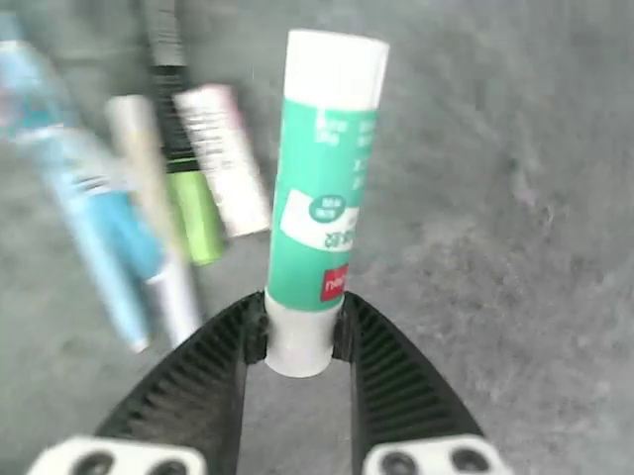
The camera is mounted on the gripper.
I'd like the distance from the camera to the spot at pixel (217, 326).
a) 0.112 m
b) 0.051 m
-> a)
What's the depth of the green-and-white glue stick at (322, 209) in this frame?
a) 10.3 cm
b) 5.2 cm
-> a)
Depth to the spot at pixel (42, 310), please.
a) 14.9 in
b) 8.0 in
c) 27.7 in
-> b)
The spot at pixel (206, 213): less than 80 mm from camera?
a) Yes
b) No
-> b)
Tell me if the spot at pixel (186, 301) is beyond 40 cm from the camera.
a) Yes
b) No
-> b)
